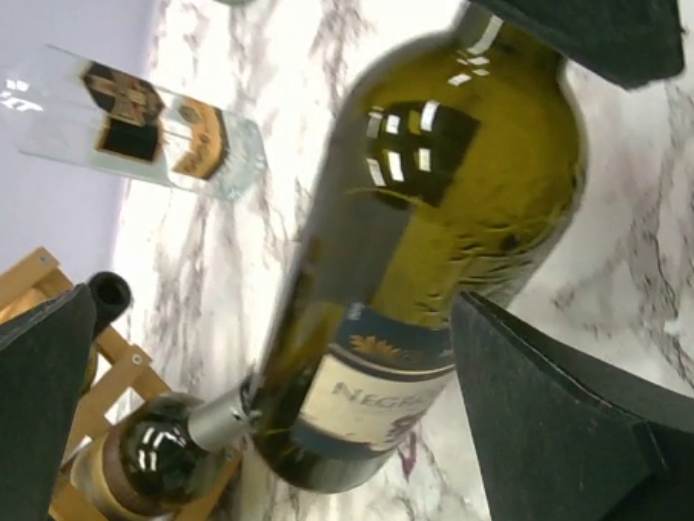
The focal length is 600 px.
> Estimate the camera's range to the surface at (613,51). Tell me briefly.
Looks like 4.5 inches.
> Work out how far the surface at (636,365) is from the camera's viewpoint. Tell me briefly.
About 11.2 inches.
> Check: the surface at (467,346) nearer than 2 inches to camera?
No.
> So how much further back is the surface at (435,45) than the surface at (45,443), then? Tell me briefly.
About 1.3 inches.
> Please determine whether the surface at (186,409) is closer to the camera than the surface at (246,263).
Yes.
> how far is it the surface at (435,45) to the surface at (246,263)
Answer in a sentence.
I'd say 15.3 inches.
